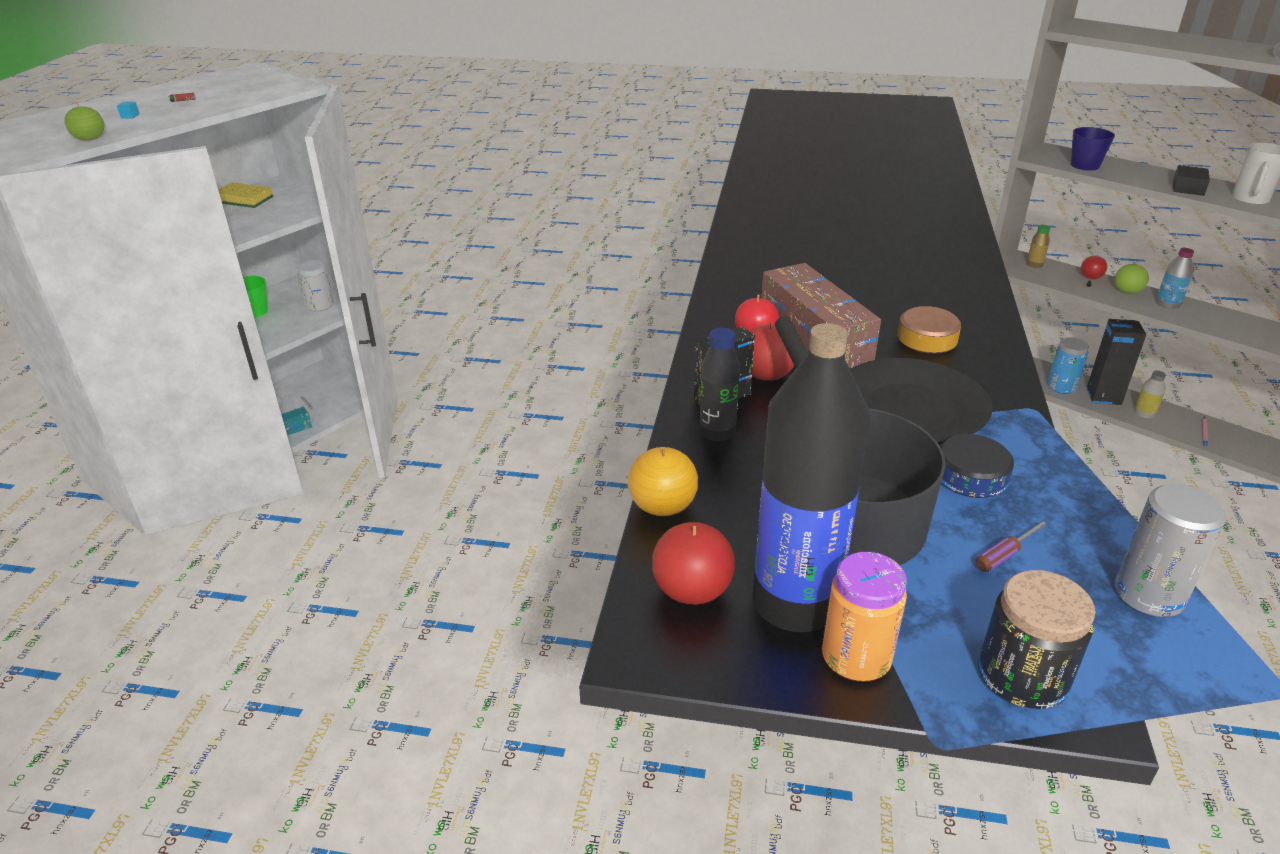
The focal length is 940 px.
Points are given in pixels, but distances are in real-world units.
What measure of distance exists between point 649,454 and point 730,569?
177 mm

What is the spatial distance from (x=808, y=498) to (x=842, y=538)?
6.8cm

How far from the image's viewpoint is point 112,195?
1.71 m

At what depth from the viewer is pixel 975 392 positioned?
1230 millimetres

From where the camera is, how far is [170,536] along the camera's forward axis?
2.10 meters

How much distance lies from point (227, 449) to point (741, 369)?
134.7 centimetres

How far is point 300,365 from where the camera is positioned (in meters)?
2.63

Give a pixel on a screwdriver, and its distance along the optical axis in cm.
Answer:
(1003, 550), 98.3 cm

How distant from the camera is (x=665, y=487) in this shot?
1015 millimetres

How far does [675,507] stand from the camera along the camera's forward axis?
3.375 feet

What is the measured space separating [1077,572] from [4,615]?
199.2cm

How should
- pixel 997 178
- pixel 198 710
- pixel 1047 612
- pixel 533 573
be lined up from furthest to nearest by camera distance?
pixel 997 178, pixel 533 573, pixel 198 710, pixel 1047 612

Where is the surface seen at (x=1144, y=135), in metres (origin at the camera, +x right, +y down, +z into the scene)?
(2.265, -1.309, 4.222)

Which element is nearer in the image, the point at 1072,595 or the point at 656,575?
the point at 1072,595

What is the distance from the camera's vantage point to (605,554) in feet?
6.69

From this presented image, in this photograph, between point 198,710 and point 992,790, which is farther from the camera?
point 198,710

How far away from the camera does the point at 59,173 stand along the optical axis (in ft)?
5.44

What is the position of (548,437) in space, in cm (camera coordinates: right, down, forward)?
(-23.3, 2.7, 239.2)
